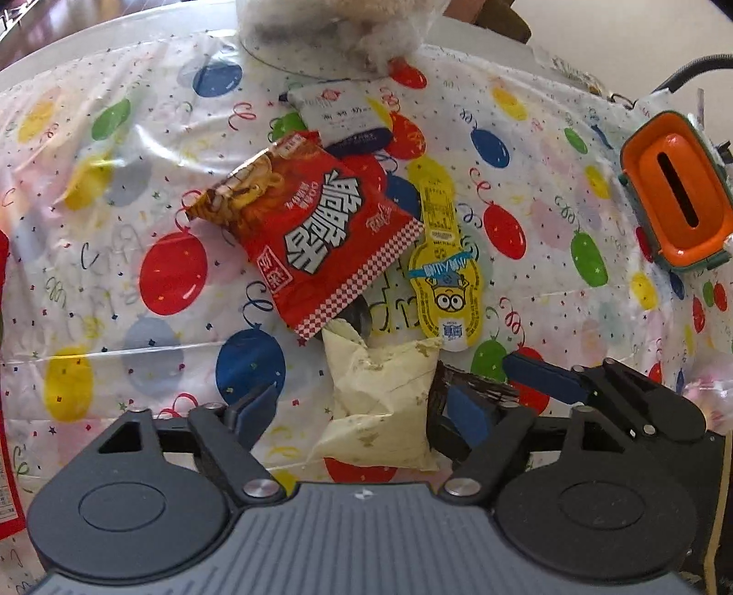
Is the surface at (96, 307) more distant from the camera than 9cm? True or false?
true
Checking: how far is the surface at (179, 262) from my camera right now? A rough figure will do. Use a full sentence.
The distance from the camera to the surface at (179, 262) is 18cm.
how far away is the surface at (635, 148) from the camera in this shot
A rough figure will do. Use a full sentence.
The distance from the camera to the surface at (635, 148) is 30cm.
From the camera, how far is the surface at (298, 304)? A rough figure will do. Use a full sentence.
The surface at (298, 304) sits 17cm from the camera.
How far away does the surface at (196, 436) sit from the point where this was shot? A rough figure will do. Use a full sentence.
The camera is separated from the surface at (196, 436) by 8cm.
